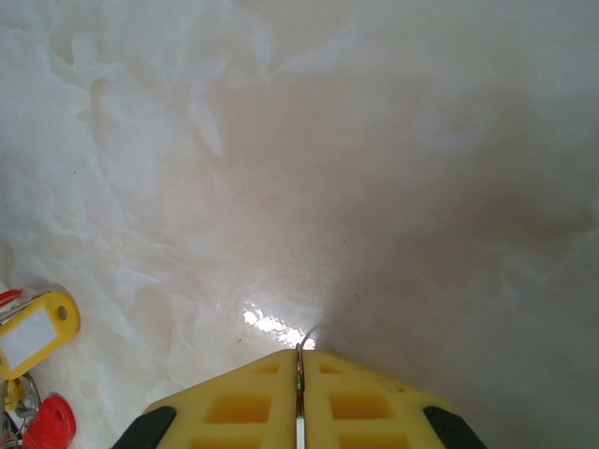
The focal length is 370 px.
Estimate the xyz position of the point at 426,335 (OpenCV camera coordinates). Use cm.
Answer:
(2.9, 2.4, 8.4)

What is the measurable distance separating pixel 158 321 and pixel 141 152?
5.7 cm

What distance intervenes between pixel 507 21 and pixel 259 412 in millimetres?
88

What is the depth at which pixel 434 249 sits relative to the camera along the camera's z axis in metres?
0.08

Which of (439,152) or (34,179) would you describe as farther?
(34,179)

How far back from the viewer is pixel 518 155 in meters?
0.07

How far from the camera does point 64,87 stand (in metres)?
0.13

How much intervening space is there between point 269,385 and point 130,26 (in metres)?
0.11

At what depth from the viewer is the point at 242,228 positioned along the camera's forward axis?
10.3cm

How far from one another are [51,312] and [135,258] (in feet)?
0.17

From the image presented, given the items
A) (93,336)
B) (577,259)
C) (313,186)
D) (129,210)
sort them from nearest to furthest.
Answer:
1. (577,259)
2. (313,186)
3. (129,210)
4. (93,336)

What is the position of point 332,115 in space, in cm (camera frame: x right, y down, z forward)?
(0.8, -2.6, 8.6)

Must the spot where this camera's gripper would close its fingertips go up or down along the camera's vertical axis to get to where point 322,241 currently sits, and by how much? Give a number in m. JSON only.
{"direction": "up", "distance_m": 0.032}

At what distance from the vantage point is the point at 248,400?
7.1 centimetres

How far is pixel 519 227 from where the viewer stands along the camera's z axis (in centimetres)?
7.2

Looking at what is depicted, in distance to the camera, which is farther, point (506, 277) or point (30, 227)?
point (30, 227)

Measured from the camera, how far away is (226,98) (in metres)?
0.10

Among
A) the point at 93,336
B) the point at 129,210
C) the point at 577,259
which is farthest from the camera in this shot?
the point at 93,336

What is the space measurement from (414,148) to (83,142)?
11.3cm

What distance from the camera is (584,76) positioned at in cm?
6.4

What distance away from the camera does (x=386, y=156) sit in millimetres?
82

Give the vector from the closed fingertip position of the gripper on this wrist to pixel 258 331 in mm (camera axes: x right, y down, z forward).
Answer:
(-12, -6, 13)

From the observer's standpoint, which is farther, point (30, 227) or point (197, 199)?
point (30, 227)

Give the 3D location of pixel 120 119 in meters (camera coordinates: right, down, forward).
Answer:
(-0.058, -0.035, 0.119)

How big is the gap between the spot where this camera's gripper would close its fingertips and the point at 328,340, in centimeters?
1.0

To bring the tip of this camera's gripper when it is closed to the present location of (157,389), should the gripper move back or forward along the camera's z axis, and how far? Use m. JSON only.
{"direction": "forward", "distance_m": 0.039}

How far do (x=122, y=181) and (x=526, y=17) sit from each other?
118mm
